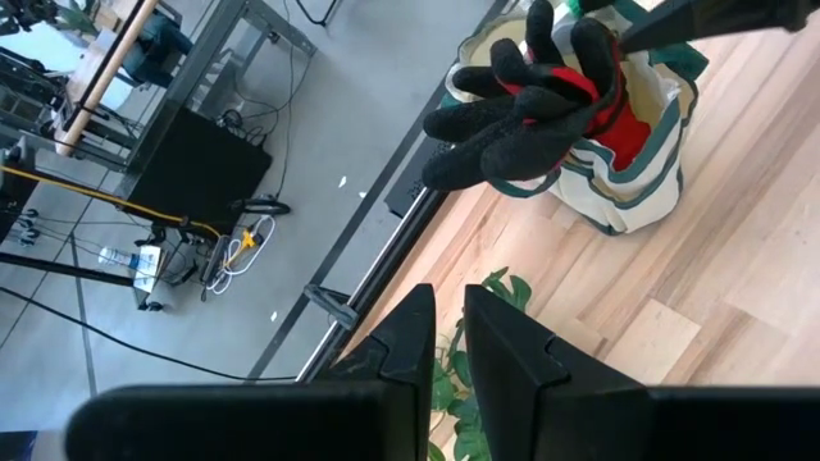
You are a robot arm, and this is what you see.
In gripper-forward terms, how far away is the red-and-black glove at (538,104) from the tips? 18.1 centimetres.
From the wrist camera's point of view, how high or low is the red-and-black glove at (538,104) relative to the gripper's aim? Up: 4.3 centimetres.
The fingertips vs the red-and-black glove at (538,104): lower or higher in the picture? Lower.
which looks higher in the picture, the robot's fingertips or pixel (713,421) The robot's fingertips.
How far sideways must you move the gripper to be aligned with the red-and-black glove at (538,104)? Right: 6.9 centimetres.
